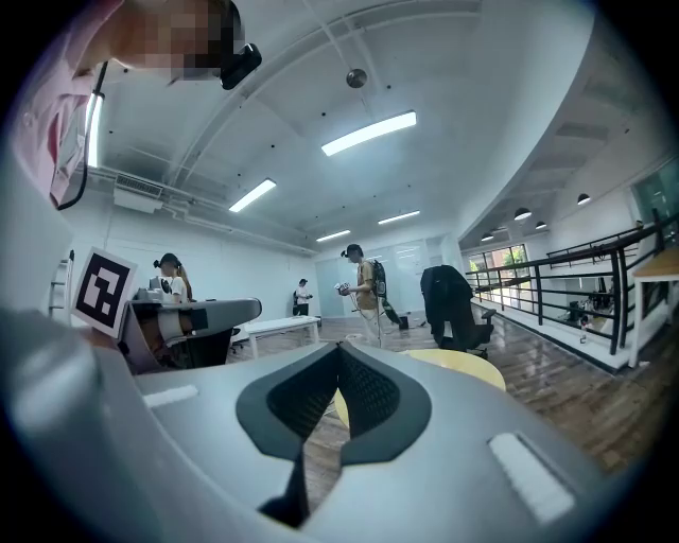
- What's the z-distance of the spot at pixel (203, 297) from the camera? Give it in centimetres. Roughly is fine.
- 281 centimetres
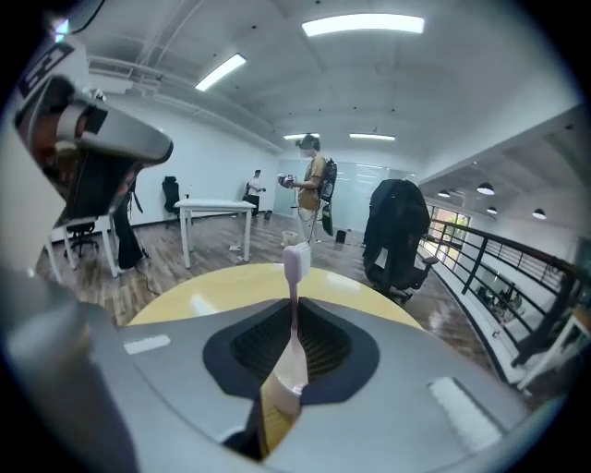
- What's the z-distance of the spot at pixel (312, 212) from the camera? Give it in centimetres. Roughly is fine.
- 144 centimetres
